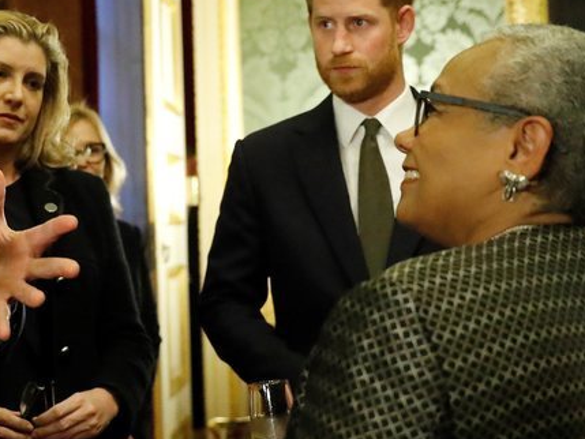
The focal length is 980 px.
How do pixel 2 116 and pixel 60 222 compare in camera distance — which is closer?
pixel 60 222

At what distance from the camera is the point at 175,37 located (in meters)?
4.48

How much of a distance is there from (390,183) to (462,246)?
956mm

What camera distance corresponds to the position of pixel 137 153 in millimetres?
7613

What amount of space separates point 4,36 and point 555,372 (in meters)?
1.63

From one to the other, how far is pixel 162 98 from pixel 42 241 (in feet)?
9.22

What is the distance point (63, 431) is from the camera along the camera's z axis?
6.29 ft

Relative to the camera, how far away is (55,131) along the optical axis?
7.55 feet

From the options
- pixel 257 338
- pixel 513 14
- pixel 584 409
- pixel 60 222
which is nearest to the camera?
pixel 584 409

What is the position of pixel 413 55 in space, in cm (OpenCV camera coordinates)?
(52, -71, 428)

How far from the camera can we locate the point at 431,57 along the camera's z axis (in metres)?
4.26

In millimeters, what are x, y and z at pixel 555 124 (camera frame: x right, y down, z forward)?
(311, -114, 1202)

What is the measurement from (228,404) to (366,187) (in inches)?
103

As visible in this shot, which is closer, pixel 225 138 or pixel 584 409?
pixel 584 409

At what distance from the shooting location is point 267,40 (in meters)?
4.48

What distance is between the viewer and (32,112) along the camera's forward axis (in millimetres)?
2238

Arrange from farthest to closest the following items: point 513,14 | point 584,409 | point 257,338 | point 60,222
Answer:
point 513,14
point 257,338
point 60,222
point 584,409

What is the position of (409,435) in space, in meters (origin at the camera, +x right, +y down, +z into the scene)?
(0.11, 0.21, 0.99)

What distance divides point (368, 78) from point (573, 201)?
1.02m

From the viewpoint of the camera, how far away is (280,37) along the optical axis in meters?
4.46

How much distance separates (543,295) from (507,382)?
0.11 meters

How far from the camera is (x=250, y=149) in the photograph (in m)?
2.19

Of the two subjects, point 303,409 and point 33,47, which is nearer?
point 303,409
